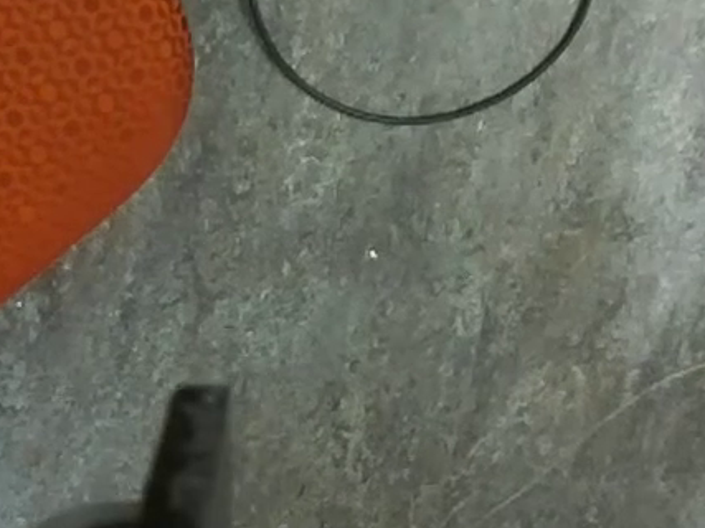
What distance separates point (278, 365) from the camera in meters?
1.55

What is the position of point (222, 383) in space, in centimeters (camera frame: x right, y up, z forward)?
(-16.8, -15.3, 154.3)

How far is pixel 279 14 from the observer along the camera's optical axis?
135.4 cm

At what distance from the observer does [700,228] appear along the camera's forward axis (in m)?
1.64

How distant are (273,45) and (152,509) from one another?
4.185 feet

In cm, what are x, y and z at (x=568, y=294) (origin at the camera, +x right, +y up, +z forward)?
(28.8, -4.1, 162.7)

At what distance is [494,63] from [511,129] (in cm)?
9.0

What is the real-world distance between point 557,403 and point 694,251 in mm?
280

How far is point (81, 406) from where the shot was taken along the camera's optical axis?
4.936ft

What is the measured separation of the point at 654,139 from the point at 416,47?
354 mm

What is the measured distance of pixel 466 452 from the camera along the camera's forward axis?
5.565 ft

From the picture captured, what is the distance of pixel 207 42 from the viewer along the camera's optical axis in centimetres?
134.5

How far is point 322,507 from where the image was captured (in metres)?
1.67

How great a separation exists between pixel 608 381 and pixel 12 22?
3.667 feet

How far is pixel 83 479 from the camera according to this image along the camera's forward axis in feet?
5.09

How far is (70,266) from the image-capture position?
141.9 cm

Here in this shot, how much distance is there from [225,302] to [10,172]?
0.65 meters

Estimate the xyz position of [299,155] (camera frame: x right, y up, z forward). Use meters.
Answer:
(-0.063, 0.128, 1.437)
